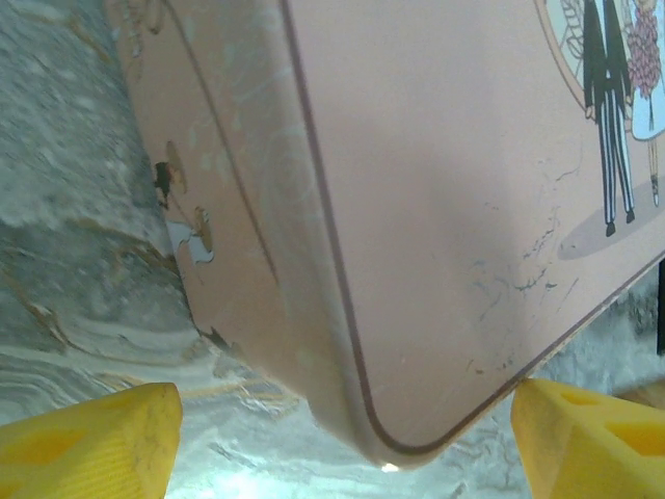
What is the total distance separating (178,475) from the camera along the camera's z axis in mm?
126

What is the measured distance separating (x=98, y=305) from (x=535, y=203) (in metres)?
0.116

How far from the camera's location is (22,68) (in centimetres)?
10.2

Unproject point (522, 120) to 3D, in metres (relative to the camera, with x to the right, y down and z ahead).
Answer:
(0.039, -0.028, 0.086)

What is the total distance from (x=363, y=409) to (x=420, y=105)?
0.167 ft

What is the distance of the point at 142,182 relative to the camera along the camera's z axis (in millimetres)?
119

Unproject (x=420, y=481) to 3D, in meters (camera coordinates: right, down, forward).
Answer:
(0.040, 0.111, 0.193)

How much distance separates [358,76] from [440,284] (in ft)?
0.122

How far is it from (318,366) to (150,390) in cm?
4.0

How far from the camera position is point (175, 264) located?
0.125 metres

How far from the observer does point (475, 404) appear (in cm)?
8.1

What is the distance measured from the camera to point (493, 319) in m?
0.081

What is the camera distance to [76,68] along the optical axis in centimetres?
10.9

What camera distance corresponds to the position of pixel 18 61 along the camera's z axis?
101 mm

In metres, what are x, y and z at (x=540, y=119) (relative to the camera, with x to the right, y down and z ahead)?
(0.045, -0.029, 0.090)

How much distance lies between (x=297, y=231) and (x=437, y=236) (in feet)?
0.084

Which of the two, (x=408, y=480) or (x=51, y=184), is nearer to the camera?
(x=51, y=184)

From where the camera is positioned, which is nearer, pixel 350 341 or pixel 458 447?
pixel 350 341

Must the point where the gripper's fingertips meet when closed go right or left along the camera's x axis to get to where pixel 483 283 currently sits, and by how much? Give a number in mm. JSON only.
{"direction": "right", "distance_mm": 27}

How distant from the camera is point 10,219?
3.97 inches

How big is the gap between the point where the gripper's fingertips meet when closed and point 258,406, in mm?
61

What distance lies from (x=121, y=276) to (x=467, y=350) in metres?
0.096

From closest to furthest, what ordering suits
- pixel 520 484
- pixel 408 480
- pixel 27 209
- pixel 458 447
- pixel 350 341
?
pixel 350 341 < pixel 27 209 < pixel 408 480 < pixel 458 447 < pixel 520 484

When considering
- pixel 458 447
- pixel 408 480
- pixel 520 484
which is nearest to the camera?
pixel 408 480

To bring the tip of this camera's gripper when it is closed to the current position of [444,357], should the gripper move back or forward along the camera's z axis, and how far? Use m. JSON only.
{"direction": "back", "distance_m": 0.019}

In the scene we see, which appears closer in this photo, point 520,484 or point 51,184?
point 51,184

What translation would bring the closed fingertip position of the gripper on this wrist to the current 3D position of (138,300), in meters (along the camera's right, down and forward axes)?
(-0.060, -0.020, 0.026)
